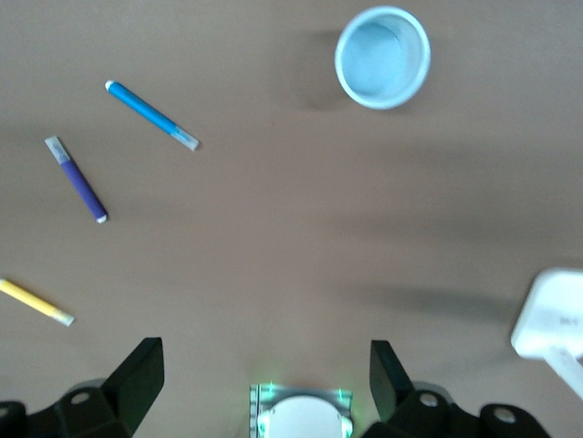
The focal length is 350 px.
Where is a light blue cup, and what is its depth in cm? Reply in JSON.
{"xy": [383, 50], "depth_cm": 42.0}
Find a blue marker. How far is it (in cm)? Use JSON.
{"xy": [116, 88], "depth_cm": 44.1}
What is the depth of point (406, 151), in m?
0.475
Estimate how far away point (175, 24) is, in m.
0.418
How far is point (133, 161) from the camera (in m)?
0.489
